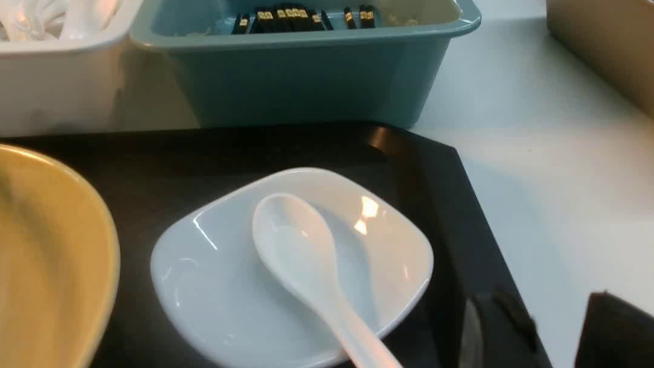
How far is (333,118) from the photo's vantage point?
0.404m

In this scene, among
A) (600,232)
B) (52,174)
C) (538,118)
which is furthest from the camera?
(538,118)

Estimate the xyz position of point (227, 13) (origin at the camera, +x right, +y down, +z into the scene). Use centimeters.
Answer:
(-10.7, -18.5, 60.0)

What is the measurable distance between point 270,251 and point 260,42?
5.22 inches

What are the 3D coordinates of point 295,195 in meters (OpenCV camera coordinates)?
(-0.017, 0.006, 0.302)

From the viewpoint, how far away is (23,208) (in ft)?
0.860

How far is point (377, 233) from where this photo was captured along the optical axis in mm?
284

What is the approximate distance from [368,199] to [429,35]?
120 mm

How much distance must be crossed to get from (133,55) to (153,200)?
0.131 metres

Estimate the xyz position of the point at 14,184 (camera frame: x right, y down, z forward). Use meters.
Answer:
(-0.145, 0.000, 0.259)

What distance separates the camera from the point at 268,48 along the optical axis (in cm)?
33.7

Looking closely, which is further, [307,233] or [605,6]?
[605,6]

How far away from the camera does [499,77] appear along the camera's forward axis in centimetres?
49.0

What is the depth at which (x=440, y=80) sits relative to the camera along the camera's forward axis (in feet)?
1.597

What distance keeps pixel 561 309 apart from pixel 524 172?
120 mm

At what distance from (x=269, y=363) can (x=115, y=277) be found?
0.075 meters

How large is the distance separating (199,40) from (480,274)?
0.214 metres

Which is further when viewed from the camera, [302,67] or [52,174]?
[302,67]

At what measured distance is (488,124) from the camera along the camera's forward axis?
42.8cm

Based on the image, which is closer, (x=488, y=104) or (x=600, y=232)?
(x=600, y=232)

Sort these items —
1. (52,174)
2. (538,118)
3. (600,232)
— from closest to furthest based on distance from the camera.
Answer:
(52,174), (600,232), (538,118)

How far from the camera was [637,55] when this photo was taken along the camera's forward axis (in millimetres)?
424

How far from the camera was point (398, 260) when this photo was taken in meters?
0.269
